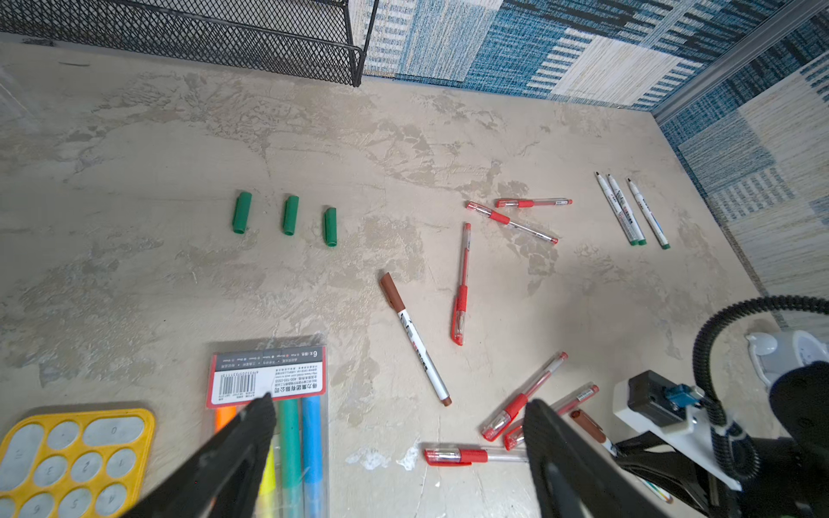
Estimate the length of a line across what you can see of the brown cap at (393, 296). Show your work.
Real span ≈ 4.1 cm
Edges: (383, 275), (400, 311)
Span in pixels = sqrt((400 - 383)^2 + (311 - 275)^2) = 40 px
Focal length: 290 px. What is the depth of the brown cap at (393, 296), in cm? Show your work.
Depth = focal length * real span / span in pixels = 290 * 4.1 / 40 = 29.7 cm
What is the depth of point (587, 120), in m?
0.594
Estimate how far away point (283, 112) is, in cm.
37.2
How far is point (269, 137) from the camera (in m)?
0.352
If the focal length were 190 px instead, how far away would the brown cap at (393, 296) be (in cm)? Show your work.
Depth = focal length * real span / span in pixels = 190 * 4.1 / 40 = 19.5 cm
